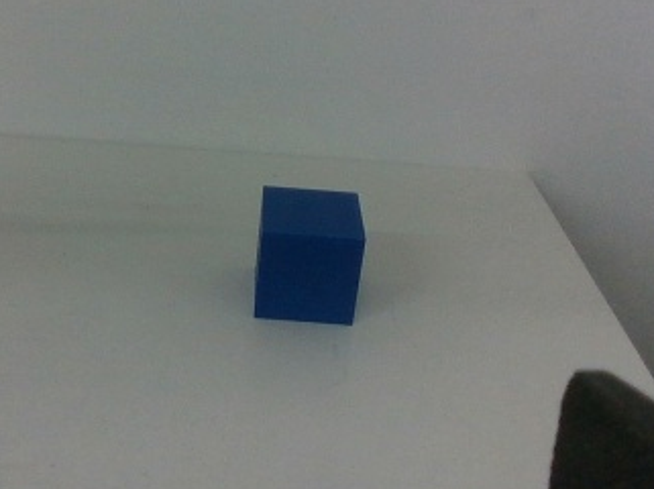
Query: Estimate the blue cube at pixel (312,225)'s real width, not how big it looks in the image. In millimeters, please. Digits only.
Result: 49
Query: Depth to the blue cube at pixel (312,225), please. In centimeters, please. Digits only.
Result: 44.4
